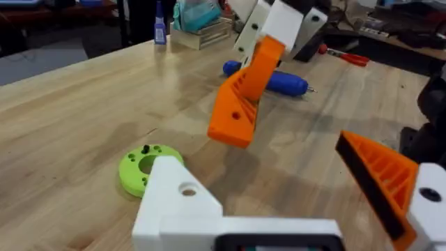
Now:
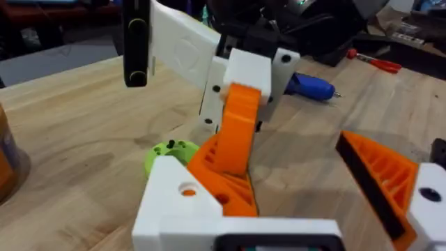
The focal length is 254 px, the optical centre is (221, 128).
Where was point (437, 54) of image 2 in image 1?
[401, 46]
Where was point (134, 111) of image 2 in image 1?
[106, 117]
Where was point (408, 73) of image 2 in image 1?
[376, 66]
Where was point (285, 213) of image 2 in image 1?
[265, 211]
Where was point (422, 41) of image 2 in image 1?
[387, 34]
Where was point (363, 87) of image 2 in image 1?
[335, 81]
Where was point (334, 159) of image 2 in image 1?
[311, 154]
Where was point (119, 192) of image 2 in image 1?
[92, 205]
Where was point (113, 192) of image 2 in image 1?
[86, 205]
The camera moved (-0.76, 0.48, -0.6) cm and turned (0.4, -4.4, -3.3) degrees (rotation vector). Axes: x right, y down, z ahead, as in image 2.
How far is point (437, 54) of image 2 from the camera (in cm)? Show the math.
In image 1: (401, 46)
Lens distortion: small
With the camera's turn undone = (401, 46) rotated by (-0.4, 4.4, 3.3) degrees = (436, 55)
Shift in x = 436 − 437 = -1 px, too small to triangulate
Depth by eye ≈ 99.1 cm
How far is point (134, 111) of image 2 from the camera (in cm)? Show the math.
In image 1: (106, 117)
Lens distortion: small
With the camera's turn undone = (106, 117) rotated by (-0.4, 4.4, 3.3) degrees = (130, 113)
Shift in x = 130 − 134 = -4 px, too small to triangulate
Depth by eye ≈ 48.4 cm
